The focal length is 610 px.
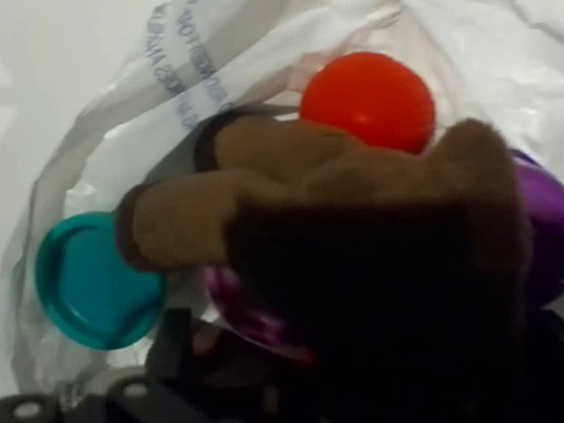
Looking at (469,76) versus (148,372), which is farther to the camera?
(469,76)

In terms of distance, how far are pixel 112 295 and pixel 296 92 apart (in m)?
0.100

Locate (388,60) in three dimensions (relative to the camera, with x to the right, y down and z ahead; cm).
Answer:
(3.5, -5.0, 20.8)

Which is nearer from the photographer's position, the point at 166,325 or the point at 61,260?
the point at 166,325

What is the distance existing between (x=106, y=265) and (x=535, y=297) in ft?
0.467

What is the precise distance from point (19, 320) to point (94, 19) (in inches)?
5.05

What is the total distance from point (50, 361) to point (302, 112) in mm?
154

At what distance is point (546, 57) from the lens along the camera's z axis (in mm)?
205

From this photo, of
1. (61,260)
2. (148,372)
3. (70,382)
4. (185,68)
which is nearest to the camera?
(148,372)

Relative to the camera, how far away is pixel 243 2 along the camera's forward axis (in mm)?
189

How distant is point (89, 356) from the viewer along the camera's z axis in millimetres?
263

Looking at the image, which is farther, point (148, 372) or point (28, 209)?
point (28, 209)

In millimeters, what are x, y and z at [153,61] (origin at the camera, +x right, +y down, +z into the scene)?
(-41, -47, 192)

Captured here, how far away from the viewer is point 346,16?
20.9 centimetres

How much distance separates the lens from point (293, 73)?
211 mm

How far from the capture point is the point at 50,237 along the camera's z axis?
0.217 m

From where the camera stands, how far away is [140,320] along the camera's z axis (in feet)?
0.722

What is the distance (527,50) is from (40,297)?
0.623ft

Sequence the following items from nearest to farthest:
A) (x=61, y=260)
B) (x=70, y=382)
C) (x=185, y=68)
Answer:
1. (x=185, y=68)
2. (x=61, y=260)
3. (x=70, y=382)

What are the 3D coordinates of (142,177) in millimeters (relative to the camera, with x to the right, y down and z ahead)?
(-49, -12, 209)

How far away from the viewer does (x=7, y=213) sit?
0.937ft

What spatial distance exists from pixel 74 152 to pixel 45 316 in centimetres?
7.2

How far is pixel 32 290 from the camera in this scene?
0.747ft
